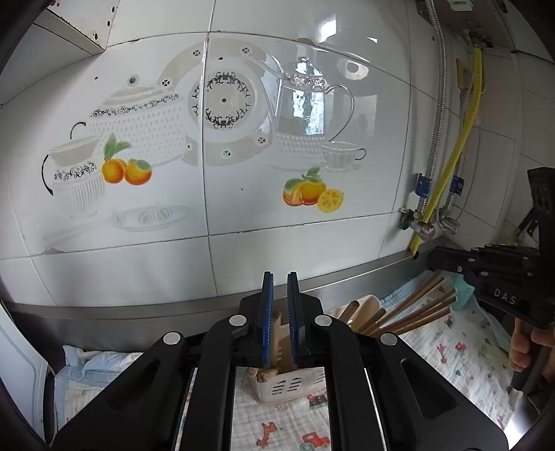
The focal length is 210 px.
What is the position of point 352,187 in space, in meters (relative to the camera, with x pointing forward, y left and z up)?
(0.313, -0.112, 0.056)

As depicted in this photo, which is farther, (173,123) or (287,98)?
(287,98)

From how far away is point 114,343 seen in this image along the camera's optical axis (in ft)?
0.807

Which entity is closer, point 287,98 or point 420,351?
point 287,98

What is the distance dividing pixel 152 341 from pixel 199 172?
0.286 metres

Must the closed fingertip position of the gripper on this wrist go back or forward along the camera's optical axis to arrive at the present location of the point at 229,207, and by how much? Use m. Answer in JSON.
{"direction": "forward", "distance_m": 0.126}

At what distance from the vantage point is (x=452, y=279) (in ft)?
1.457

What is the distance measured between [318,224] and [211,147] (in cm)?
18.8

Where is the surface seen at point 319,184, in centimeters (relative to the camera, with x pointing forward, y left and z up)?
(28.9, -5.4, 5.5)

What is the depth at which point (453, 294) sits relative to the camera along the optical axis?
7.26 inches

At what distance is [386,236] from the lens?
402mm

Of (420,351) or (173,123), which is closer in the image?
(173,123)

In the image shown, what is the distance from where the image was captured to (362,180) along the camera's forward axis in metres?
0.314

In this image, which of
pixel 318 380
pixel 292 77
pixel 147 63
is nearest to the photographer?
pixel 147 63

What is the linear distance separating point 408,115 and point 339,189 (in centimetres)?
19.9

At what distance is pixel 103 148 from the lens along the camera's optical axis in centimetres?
16.4

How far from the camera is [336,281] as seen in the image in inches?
14.29

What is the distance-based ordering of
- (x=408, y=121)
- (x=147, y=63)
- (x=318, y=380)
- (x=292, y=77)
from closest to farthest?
(x=147, y=63) < (x=292, y=77) < (x=318, y=380) < (x=408, y=121)

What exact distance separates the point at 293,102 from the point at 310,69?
0.051m

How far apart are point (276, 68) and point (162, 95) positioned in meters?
0.130

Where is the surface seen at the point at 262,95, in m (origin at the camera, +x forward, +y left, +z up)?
(0.209, 0.020, 0.145)

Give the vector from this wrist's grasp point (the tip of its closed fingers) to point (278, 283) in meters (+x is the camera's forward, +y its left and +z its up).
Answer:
(0.214, 0.002, -0.063)

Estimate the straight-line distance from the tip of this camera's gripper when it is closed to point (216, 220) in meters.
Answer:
0.154

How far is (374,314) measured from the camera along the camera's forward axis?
0.896ft

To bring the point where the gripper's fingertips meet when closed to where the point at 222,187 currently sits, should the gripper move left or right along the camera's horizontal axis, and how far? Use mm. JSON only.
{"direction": "left", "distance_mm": 67}

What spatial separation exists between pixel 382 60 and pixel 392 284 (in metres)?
0.471

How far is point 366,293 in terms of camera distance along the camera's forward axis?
1.362 feet
